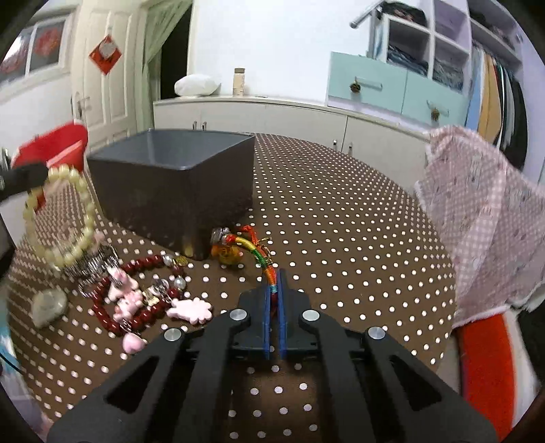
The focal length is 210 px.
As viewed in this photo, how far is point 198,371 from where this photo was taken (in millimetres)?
48

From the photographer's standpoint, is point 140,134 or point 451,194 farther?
point 451,194

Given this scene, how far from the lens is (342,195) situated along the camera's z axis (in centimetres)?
23.9

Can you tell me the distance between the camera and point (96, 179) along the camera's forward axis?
142mm

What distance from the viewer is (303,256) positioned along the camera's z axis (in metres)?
0.155

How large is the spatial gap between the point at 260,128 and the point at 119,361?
3.346 ft

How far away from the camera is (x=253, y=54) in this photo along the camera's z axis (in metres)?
1.094

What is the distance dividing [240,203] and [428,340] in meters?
0.182

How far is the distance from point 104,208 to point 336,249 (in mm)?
225

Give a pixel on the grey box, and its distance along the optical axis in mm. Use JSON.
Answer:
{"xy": [177, 181], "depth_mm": 108}

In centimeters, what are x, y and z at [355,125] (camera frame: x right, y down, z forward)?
(36.1, -42.1, 79.7)

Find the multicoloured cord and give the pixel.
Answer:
(254, 249)

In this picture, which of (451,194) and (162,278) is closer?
(162,278)

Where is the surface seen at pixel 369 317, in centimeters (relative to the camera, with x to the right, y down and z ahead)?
(6.2, 6.0, 11.3)

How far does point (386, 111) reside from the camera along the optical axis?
78.9 centimetres

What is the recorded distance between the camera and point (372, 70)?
0.694 meters

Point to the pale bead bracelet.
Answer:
[65,218]

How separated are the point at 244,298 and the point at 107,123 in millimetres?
2165

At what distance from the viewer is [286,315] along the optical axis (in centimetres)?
8.2

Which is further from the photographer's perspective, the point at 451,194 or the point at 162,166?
the point at 451,194
